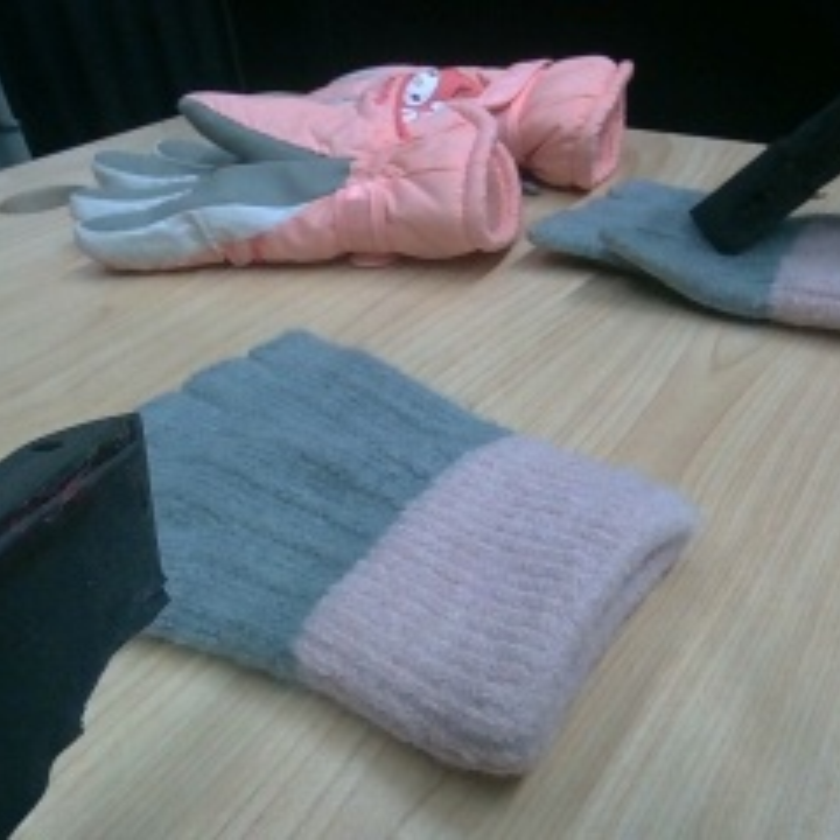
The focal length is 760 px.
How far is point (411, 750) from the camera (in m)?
0.142
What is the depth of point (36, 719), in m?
0.068
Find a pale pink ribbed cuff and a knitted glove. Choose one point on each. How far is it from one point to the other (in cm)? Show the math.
Pale pink ribbed cuff: pixel (453, 642), depth ≈ 14.2 cm
Knitted glove: pixel (414, 561), depth ≈ 16.0 cm
Gap in the image plane ≈ 1.4 cm
Depth gap = 16.0 − 14.2 = 1.8 cm
Distance = √(gap in the image plane² + depth gap²) = √(1.4² + 1.8²) = 2.3 cm
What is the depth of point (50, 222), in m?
0.401
